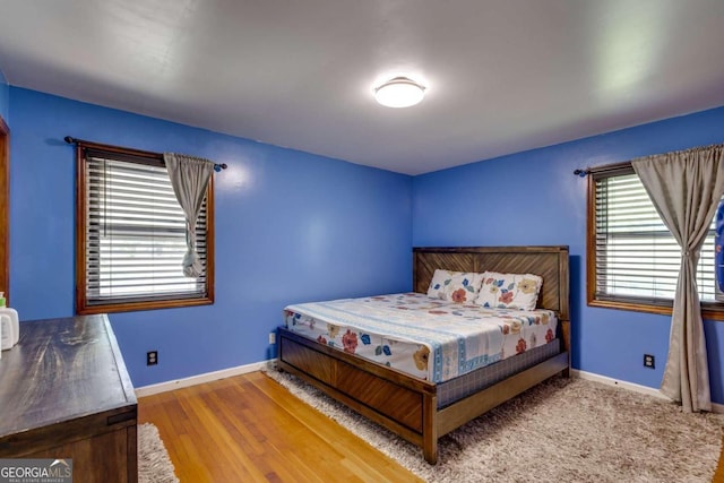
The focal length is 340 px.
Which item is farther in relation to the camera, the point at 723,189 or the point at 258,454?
the point at 723,189

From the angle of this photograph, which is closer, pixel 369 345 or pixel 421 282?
pixel 369 345

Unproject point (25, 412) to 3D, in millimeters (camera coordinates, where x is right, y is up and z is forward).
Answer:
(-882, -448, 904)

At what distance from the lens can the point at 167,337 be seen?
3.02 metres

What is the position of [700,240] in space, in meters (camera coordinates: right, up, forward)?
(2.68, 0.01, 2.73)

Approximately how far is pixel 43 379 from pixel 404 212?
4375 millimetres

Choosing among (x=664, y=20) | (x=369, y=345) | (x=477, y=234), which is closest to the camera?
(x=664, y=20)

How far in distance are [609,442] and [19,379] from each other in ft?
10.2

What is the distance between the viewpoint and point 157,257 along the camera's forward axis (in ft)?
10.0

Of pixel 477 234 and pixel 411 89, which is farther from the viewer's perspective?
pixel 477 234

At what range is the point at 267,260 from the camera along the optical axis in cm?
365

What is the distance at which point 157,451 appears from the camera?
2.11m

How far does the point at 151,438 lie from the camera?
226 centimetres

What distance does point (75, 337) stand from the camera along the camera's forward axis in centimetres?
173

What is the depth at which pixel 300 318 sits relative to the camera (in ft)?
10.8

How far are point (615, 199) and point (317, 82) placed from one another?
2.96 metres

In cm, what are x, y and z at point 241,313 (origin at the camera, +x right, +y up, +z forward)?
(-121, -72, 345)

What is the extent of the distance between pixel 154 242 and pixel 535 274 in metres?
3.74

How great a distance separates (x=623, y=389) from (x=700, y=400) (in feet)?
1.68

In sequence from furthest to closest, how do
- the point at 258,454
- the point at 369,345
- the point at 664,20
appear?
the point at 369,345 → the point at 258,454 → the point at 664,20

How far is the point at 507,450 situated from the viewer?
2.16 metres

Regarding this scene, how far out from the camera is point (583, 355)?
3404mm

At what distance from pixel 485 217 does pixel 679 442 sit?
2.61 m
